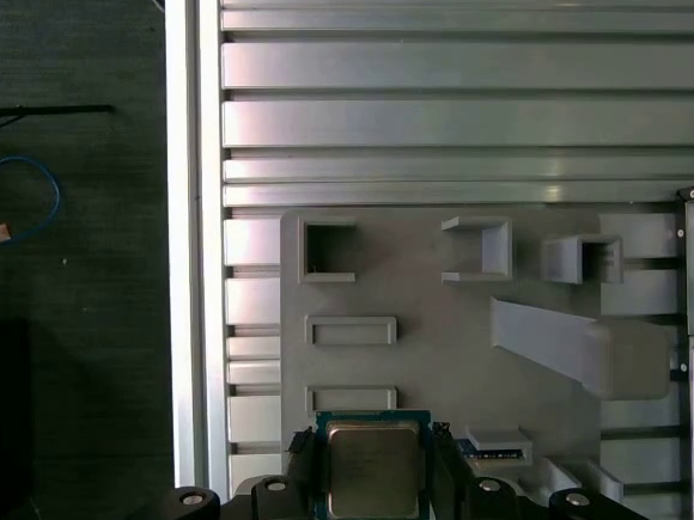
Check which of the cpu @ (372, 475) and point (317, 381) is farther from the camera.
point (317, 381)

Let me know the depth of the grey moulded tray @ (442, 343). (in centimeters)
31.6cm

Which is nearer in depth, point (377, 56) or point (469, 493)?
point (469, 493)

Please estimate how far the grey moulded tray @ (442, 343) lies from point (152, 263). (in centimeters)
99.1cm

